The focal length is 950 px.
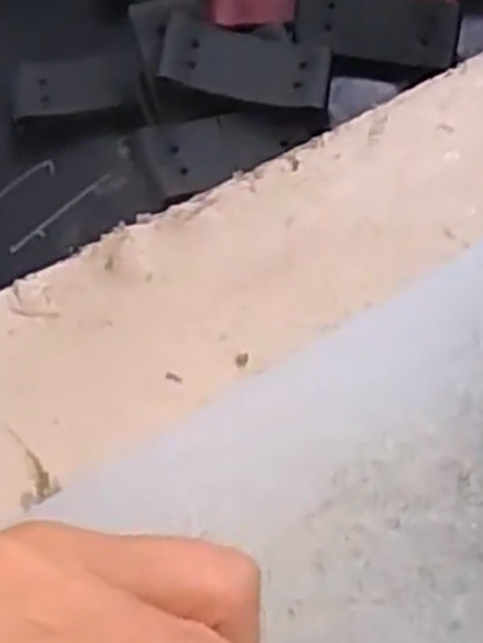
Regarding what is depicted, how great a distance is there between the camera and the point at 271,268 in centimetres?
29.4

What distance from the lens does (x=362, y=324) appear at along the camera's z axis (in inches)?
10.32

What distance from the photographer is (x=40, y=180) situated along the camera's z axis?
356mm

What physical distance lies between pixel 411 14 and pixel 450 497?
19.9 centimetres

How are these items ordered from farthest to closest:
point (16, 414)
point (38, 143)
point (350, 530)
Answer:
point (38, 143) > point (16, 414) > point (350, 530)

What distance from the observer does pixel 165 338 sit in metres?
0.288

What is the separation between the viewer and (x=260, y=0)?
381 millimetres

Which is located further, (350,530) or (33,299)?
(33,299)

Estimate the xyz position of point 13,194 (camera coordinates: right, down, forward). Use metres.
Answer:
(-0.082, -0.047, 0.352)

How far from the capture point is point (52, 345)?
0.293 meters

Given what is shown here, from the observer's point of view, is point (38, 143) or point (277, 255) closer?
point (277, 255)

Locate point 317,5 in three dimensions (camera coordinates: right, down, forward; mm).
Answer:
(29, -123, 361)

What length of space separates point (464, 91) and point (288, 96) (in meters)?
0.062

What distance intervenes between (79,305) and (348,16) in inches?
6.17

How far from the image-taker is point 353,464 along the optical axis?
240mm

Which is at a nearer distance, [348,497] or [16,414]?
[348,497]

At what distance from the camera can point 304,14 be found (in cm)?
36.3

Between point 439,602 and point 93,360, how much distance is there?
125 millimetres

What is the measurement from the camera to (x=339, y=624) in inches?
8.75

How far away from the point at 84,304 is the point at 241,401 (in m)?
0.067

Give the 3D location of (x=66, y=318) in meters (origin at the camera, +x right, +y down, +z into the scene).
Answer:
(-0.052, -0.001, 0.295)

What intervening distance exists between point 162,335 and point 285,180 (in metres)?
0.067

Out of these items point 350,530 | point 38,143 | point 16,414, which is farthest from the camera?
point 38,143
